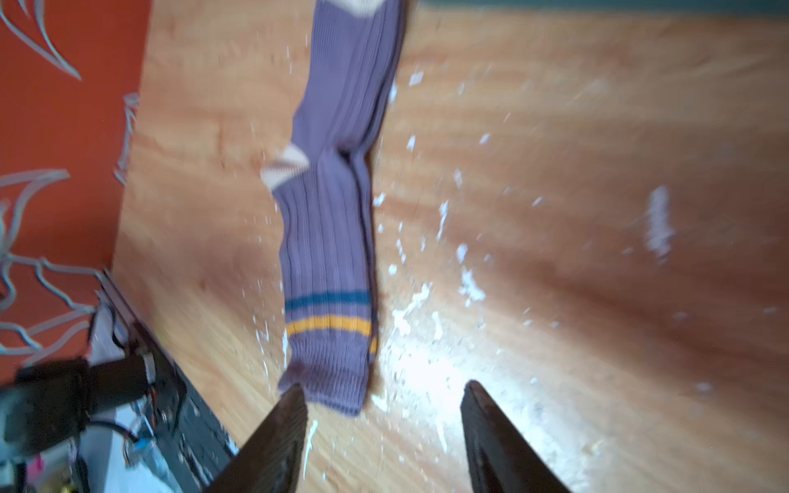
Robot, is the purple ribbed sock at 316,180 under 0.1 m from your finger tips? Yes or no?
no

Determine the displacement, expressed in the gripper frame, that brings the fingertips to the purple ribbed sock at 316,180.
left 0.055 m, then up 0.023 m, then forward 0.167 m

